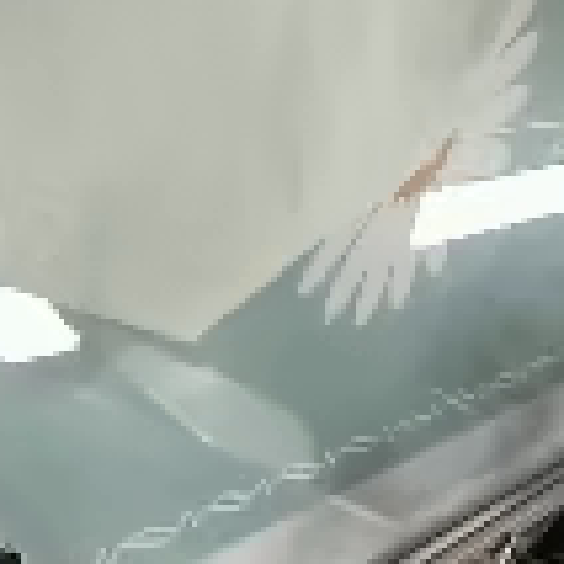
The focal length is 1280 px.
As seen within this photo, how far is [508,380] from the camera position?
51.9cm

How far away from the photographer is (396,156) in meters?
0.38

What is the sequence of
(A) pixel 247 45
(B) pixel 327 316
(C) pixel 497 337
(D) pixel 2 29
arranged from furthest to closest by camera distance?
1. (C) pixel 497 337
2. (B) pixel 327 316
3. (A) pixel 247 45
4. (D) pixel 2 29

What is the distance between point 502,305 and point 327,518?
107mm

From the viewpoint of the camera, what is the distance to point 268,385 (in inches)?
14.67

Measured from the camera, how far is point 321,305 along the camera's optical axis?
0.38 meters

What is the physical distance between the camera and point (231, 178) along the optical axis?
31.9cm

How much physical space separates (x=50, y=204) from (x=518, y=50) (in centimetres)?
19.2

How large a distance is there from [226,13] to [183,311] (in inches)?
2.93

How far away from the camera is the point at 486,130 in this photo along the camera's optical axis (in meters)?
0.41

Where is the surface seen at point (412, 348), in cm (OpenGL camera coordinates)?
(4.4, -2.3, -43.6)

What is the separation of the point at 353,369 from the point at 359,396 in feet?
0.05

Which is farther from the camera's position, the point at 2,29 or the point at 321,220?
the point at 321,220

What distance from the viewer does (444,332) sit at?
451 millimetres

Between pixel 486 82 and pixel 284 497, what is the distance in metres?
0.14

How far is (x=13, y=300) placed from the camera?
0.28 m

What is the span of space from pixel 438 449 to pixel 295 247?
16.9 centimetres

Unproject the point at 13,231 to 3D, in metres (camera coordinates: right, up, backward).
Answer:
(-0.056, 0.010, -0.267)

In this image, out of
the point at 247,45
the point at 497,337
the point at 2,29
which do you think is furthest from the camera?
the point at 497,337

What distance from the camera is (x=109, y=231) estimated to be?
29.1 centimetres

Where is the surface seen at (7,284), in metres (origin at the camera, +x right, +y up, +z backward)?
(-0.058, -0.001, -0.272)

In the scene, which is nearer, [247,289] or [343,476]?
[247,289]

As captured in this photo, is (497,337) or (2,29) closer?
(2,29)
